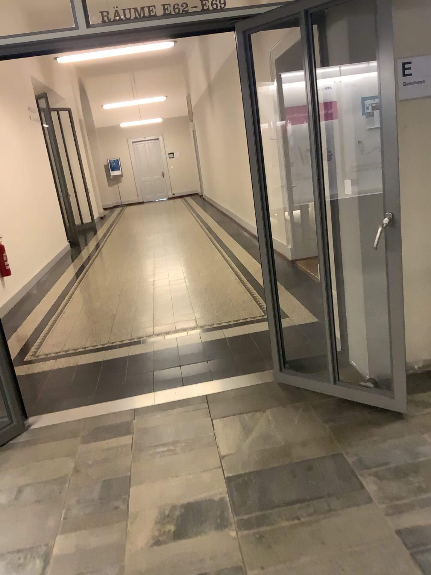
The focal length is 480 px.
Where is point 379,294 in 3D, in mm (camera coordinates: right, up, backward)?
(923, -73, -2678)

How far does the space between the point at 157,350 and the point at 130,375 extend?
0.43 metres

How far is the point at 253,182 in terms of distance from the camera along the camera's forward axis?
9.18 ft

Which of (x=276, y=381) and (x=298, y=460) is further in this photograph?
(x=276, y=381)

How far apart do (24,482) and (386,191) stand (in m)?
2.29

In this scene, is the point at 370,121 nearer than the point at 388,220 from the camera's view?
No

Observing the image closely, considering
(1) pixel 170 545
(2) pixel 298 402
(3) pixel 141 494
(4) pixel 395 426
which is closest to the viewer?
(1) pixel 170 545

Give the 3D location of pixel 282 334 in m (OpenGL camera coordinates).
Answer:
(0.53, -0.41, -3.69)

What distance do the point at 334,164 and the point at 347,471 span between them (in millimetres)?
1614

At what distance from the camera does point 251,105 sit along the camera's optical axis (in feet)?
8.73

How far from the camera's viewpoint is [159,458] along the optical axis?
2.46 meters

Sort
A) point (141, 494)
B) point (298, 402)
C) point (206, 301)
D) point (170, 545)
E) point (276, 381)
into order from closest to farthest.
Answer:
point (170, 545)
point (141, 494)
point (298, 402)
point (276, 381)
point (206, 301)

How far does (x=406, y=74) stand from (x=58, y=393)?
2945 millimetres

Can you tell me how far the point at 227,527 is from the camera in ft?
6.43

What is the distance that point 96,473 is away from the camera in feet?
7.91

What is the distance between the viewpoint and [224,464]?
2.34m

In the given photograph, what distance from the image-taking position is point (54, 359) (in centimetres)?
391

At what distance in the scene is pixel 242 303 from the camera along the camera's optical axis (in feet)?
15.3

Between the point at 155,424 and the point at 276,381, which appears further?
the point at 276,381

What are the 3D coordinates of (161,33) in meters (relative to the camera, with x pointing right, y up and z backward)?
(-0.28, 1.32, -2.56)

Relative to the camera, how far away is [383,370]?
268 centimetres

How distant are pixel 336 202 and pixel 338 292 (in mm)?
628

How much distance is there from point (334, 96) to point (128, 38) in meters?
1.19
